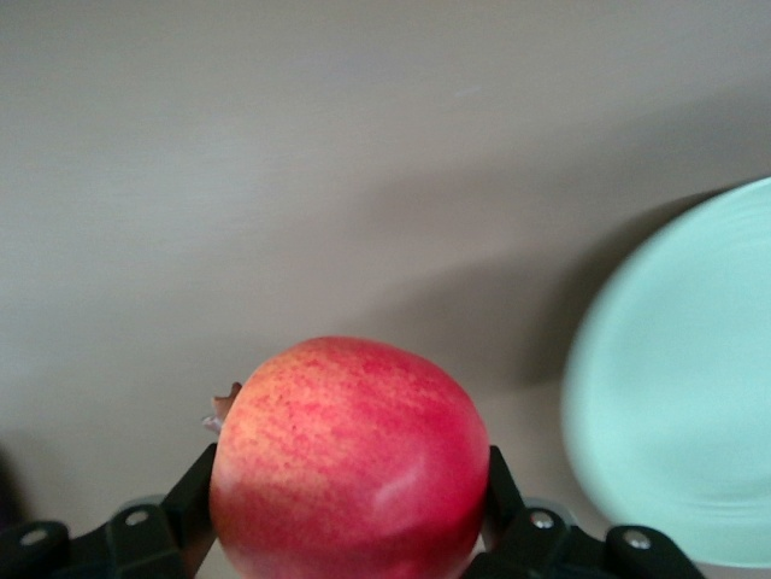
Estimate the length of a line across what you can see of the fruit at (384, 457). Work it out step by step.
Real size ≈ 7.3 cm
Endpoints: (216, 457), (488, 457)
Size in pixels = 488 − 216 = 272 px
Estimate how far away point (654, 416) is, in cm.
26.5
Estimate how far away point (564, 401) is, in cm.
27.0
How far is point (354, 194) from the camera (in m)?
0.252
